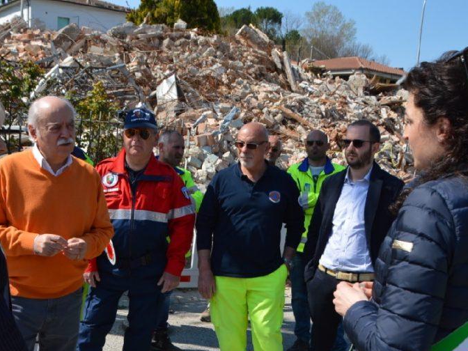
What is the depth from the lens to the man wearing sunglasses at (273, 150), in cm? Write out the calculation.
Edges: (275, 134), (273, 164)
Real size parallel to the image plane ≈ 34.3 cm
Apparent size = √((275 − 273)² + (164 − 134)²) = 30 px
Focal length ≈ 510 px
Distance from the camera = focal length × real size ÷ apparent size = 510 × 34.3 ÷ 30 = 583.1 cm
